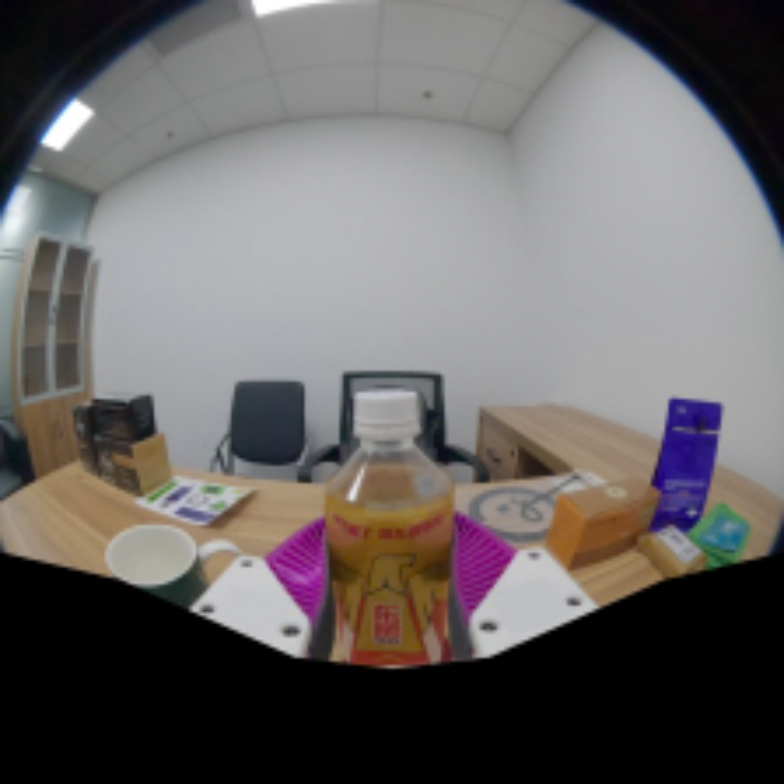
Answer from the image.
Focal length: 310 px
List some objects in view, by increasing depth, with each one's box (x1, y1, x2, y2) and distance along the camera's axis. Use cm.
orange box: [546, 480, 662, 567]; 24.9 cm
wooden cabinet: [476, 410, 560, 480]; 106.0 cm
black office chair: [298, 371, 490, 483]; 128.9 cm
black office chair: [210, 382, 308, 476]; 136.8 cm

